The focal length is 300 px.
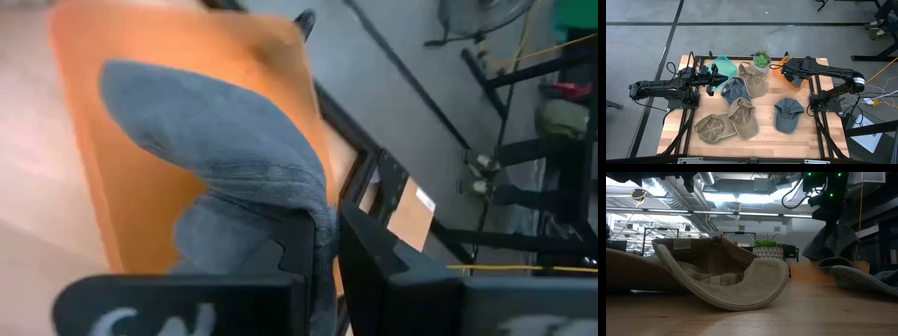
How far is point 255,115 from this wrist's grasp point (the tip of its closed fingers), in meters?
0.049

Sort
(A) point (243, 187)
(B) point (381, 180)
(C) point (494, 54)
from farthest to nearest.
1. (C) point (494, 54)
2. (B) point (381, 180)
3. (A) point (243, 187)

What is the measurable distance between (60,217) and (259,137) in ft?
0.670

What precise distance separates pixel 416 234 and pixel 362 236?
40.8 cm

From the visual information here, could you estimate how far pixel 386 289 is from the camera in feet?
0.203

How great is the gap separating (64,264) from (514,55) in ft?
11.636

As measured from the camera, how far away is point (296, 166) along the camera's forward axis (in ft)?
0.350

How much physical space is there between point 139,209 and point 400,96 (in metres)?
1.845

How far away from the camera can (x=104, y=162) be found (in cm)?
20.8

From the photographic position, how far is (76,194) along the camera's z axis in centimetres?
23.3

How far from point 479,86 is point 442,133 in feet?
2.355

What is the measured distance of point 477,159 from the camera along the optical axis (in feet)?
7.268

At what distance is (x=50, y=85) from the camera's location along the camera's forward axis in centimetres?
22.9

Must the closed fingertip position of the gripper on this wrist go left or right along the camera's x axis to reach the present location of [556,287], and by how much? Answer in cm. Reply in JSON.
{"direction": "right", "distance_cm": 1.9}

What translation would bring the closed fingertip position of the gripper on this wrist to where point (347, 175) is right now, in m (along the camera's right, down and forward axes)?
(0.051, -0.008, 0.272)

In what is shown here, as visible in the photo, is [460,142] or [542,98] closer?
[460,142]

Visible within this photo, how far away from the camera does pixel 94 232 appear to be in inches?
9.33

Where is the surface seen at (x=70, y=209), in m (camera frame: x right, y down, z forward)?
(-0.174, 0.033, 0.229)

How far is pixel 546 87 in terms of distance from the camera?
3.134 metres

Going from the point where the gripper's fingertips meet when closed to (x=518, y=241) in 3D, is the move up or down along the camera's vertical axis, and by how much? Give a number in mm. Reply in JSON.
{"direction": "down", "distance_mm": 386}

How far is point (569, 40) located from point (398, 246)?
183.68 inches

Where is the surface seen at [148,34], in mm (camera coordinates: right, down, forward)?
(-115, -102, 232)

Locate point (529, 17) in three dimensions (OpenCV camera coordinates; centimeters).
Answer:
(232.4, -150.4, 303.4)

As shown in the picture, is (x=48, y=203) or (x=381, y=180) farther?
(x=381, y=180)

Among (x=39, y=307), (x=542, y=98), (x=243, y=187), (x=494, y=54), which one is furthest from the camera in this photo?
(x=542, y=98)

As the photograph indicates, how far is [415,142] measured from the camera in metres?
1.888

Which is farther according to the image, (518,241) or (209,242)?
(518,241)
